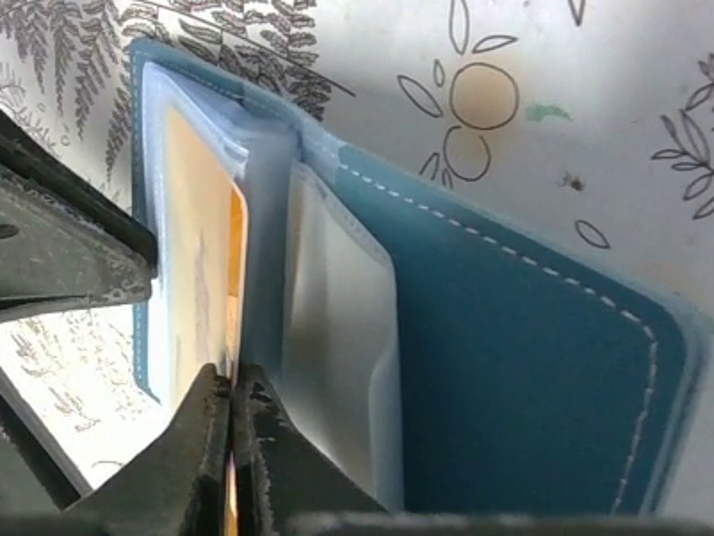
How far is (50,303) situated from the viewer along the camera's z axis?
0.182 m

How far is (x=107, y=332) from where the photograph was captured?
0.789 feet

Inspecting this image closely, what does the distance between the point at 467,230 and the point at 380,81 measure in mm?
37

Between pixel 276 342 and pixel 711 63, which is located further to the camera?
pixel 276 342

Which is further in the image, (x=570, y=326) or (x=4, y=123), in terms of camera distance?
(x=4, y=123)

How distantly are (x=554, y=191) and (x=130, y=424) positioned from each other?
0.170 metres

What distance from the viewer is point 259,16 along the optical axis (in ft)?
0.529

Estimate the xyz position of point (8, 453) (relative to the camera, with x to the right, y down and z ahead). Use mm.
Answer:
(-161, 86, 335)

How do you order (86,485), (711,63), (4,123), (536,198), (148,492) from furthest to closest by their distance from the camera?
(86,485) > (4,123) > (536,198) > (711,63) > (148,492)

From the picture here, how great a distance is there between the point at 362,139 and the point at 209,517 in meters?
0.092

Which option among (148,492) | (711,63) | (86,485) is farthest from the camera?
(86,485)

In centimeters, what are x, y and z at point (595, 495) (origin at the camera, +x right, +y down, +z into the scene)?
(3.5, 3.4, 12.1)

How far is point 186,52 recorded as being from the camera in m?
0.179

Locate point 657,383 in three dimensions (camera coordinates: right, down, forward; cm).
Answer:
(4.0, 1.6, 11.2)

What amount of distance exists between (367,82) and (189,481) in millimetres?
87

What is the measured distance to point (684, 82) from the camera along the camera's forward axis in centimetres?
11.1

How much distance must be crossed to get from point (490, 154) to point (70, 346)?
186mm

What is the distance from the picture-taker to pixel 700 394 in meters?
0.119

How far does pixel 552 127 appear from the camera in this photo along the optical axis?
0.125 m

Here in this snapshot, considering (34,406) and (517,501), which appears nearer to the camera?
(517,501)

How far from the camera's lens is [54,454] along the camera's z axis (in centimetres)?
30.1

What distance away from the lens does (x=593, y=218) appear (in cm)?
12.4

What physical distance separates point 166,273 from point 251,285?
0.182 feet
